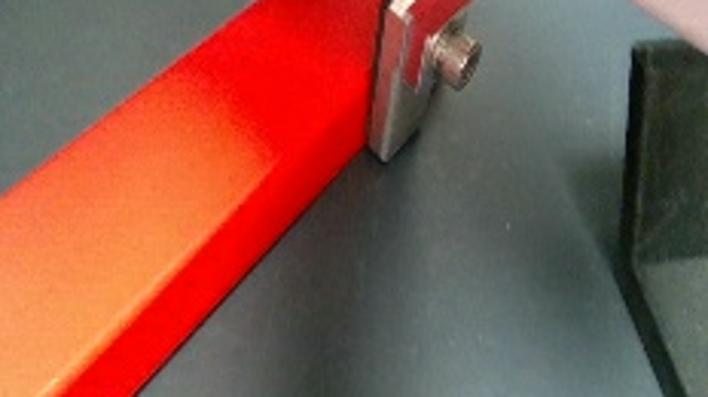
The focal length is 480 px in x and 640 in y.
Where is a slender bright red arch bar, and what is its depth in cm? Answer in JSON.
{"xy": [65, 294], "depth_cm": 11.1}
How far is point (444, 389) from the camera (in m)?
0.109
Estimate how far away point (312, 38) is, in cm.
15.3
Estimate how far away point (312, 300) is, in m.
0.120
